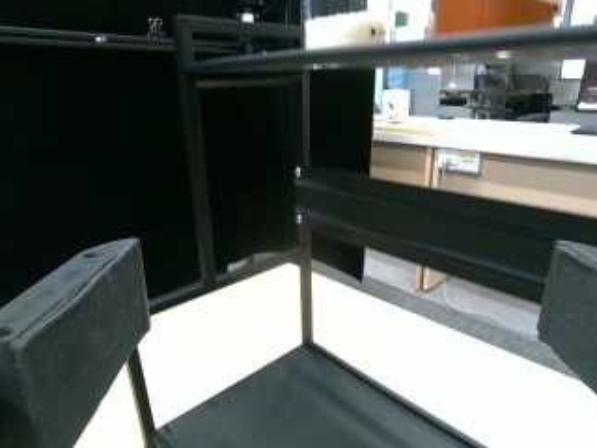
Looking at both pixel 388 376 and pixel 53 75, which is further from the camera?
pixel 53 75

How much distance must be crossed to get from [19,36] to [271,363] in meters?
1.080

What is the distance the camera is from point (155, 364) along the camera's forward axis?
18.03 inches

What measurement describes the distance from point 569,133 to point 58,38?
1.734 metres

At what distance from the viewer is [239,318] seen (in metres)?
0.540

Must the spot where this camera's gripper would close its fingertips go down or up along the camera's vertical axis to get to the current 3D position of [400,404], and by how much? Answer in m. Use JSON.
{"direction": "down", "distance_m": 0.157}

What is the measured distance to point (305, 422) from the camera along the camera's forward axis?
354 millimetres

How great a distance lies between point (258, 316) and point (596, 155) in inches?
49.54

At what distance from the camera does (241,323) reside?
0.527m

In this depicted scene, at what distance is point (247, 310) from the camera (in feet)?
1.827

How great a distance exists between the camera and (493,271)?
0.266 meters

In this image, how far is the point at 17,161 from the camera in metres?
1.077

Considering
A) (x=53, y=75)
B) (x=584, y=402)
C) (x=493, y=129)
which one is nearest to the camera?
(x=584, y=402)

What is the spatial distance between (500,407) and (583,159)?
1.208 metres

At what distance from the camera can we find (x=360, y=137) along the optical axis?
1.457m

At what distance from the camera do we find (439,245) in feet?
0.956

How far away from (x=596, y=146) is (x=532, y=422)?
1.260 meters

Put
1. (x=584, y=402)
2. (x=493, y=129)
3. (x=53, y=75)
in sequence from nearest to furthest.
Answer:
(x=584, y=402) → (x=53, y=75) → (x=493, y=129)

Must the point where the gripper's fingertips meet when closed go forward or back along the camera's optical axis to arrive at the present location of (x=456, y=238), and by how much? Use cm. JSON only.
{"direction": "forward", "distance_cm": 16.8}

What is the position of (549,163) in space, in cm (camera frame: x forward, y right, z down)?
(137.3, 86.0, -20.8)

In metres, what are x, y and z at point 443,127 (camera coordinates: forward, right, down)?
(1.702, 0.610, -0.405)

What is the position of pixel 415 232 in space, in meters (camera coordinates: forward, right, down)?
(0.304, 0.088, 0.006)

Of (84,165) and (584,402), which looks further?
(84,165)

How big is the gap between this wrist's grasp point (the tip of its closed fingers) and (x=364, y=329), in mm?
414

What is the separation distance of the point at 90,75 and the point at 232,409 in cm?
110.4

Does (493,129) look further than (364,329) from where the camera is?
Yes

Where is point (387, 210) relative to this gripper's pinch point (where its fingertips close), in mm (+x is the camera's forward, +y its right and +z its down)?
(206, 59, -18)
